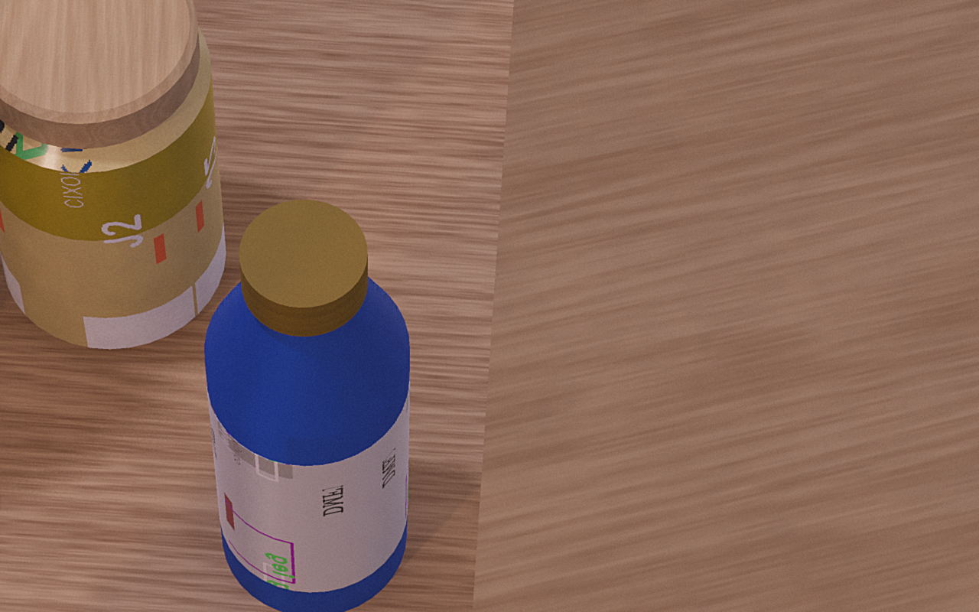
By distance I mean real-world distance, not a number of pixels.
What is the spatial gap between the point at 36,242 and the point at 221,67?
0.12 meters

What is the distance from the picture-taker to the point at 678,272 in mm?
1743

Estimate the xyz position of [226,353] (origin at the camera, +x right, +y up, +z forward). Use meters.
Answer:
(-0.064, -0.012, 0.721)

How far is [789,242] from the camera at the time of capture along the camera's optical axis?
5.761 feet

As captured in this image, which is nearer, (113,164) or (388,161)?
(113,164)

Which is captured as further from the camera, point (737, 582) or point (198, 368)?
point (737, 582)

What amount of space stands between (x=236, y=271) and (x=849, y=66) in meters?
1.01

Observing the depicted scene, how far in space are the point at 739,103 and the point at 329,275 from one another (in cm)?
113.5

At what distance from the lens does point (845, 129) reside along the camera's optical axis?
5.905 feet

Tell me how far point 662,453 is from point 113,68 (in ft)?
3.12

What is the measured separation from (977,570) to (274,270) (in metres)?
1.01

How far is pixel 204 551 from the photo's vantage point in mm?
815

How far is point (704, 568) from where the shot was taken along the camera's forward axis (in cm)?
164.2

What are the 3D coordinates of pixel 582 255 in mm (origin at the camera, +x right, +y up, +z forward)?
(54, 30, 1747)

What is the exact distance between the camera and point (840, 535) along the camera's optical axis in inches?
65.17

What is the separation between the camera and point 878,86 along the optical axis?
71.55 inches

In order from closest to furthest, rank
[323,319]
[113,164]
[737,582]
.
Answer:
[323,319]
[113,164]
[737,582]

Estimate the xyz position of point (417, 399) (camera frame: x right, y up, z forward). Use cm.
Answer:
(-2.0, -2.6, 84.2)

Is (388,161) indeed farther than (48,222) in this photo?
Yes

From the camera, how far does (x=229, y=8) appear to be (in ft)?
2.99

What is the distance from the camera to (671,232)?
175.7 cm

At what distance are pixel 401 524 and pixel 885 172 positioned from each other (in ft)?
3.38

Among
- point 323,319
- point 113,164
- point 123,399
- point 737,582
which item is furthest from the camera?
point 737,582
